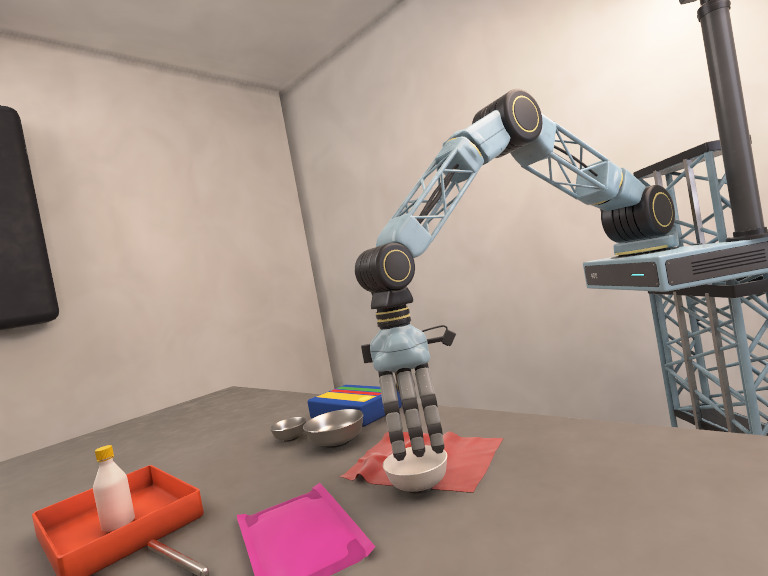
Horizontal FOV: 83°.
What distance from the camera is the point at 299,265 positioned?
285.9 cm

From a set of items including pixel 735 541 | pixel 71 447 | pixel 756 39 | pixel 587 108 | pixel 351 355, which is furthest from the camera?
pixel 351 355

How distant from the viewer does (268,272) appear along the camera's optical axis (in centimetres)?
268.9

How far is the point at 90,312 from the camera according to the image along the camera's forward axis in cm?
200.5

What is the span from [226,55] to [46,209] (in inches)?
47.58

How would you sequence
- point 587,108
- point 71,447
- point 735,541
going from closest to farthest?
point 735,541, point 71,447, point 587,108

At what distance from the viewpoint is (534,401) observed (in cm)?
200.2

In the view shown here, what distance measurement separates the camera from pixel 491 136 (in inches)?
34.19

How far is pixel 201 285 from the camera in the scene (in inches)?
93.86

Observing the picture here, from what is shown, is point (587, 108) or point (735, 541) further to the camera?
point (587, 108)

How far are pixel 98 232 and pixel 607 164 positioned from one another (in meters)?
2.153

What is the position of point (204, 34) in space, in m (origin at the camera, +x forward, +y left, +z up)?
(2.161, 0.894, 1.262)

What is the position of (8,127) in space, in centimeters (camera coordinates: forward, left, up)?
(175.2, 151.6, 64.8)

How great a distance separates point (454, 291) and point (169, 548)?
1727 millimetres

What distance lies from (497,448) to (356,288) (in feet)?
6.327

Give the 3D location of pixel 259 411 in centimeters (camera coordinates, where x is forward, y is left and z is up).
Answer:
(150.3, 43.1, -42.8)

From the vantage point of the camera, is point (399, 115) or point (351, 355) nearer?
point (399, 115)

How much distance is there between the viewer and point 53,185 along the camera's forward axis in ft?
6.431

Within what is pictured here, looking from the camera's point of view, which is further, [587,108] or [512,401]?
[512,401]

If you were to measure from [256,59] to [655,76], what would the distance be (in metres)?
2.007

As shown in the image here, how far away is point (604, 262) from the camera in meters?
1.171

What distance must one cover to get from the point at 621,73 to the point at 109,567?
1999 mm

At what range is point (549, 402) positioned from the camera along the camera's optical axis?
1.953 metres
